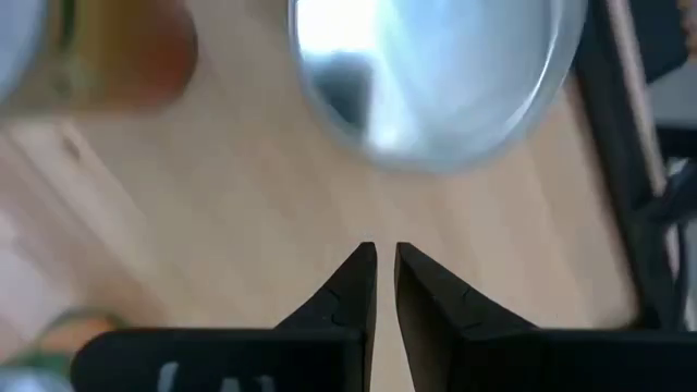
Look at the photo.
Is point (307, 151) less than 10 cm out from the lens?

No.

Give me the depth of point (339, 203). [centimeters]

Approx. 23.2 cm.

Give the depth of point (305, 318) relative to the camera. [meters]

Approx. 0.062 m.

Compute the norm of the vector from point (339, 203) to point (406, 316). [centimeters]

Approx. 14.5 cm.

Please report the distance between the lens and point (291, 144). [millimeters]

Approx. 218 mm.

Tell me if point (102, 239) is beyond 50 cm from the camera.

No.

